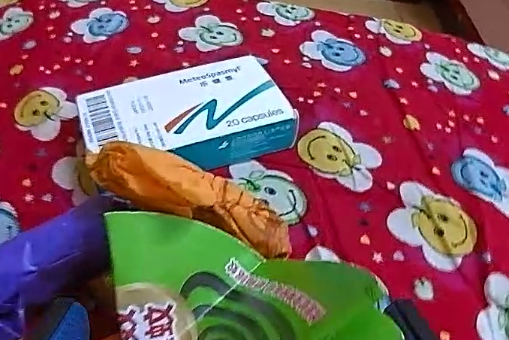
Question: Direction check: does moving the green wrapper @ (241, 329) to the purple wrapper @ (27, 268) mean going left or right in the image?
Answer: Left

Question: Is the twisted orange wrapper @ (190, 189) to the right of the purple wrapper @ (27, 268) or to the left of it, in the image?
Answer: Right

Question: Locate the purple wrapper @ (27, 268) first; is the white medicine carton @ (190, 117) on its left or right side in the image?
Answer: Right

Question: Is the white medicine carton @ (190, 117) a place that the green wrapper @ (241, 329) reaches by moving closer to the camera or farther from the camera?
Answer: Farther

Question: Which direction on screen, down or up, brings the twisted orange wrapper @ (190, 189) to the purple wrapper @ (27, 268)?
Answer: Down

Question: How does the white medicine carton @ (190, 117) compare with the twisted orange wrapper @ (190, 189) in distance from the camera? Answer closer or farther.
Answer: Farther

